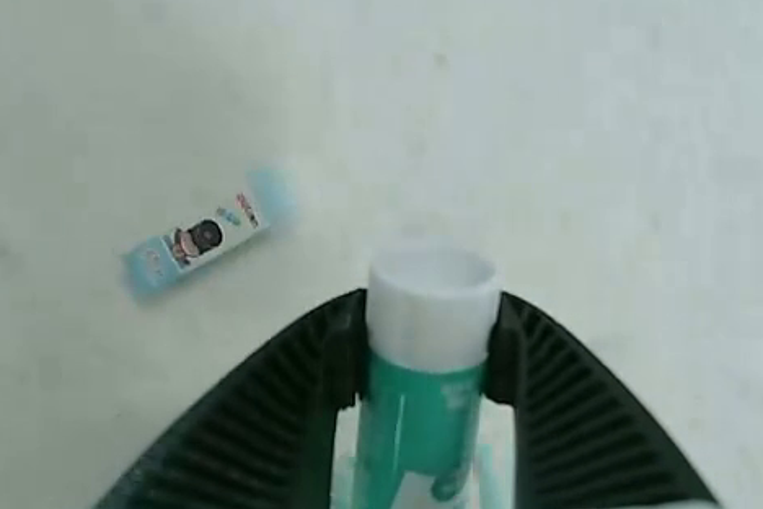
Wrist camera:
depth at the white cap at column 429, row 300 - 11 cm
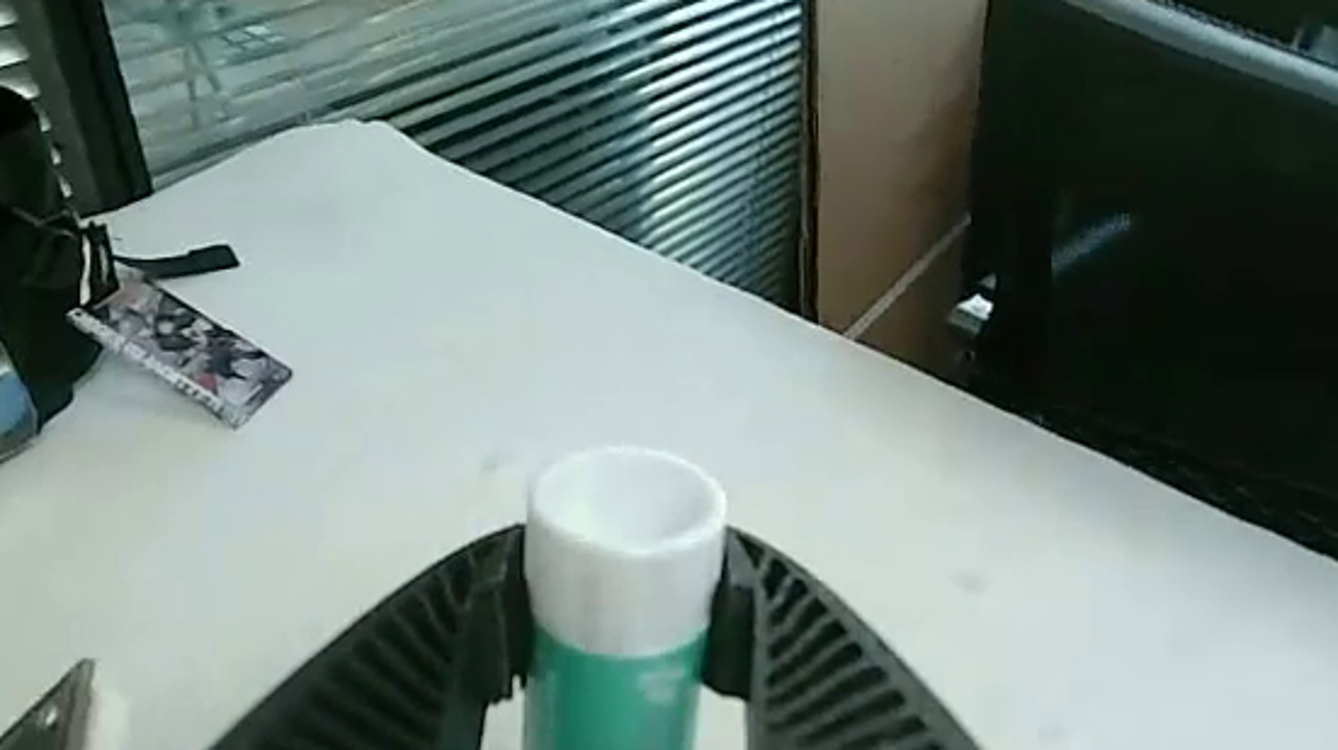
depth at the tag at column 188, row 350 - 56 cm
